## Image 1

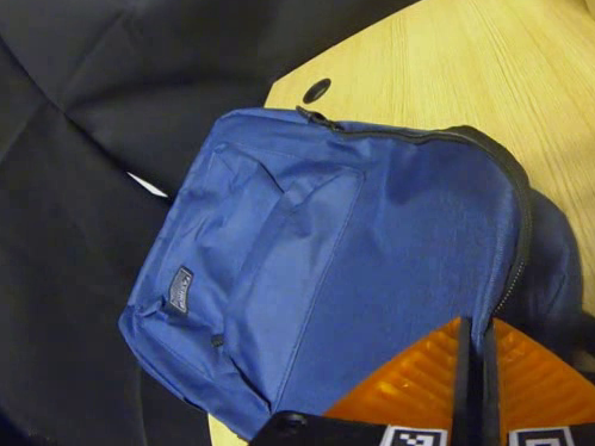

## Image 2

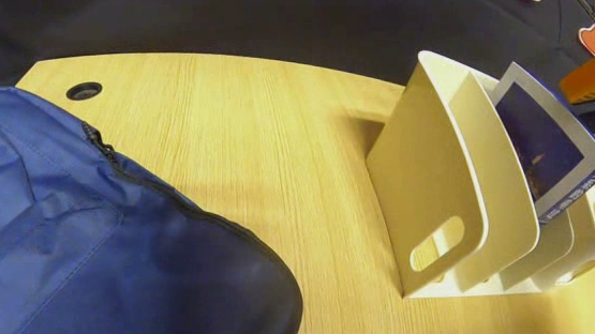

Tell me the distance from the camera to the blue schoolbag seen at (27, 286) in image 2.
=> 17 cm
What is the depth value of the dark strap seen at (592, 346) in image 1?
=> 15 cm
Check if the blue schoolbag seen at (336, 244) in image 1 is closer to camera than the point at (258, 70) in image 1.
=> yes
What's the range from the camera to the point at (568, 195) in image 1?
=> 21 cm
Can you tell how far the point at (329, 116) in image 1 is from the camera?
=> 52 cm
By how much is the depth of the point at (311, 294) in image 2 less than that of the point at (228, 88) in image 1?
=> 46 cm
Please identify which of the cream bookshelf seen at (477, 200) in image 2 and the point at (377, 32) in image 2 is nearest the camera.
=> the cream bookshelf seen at (477, 200) in image 2
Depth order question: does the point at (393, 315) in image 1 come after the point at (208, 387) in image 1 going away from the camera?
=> no
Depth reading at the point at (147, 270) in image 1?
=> 41 cm
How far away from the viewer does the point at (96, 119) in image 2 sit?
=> 41 cm
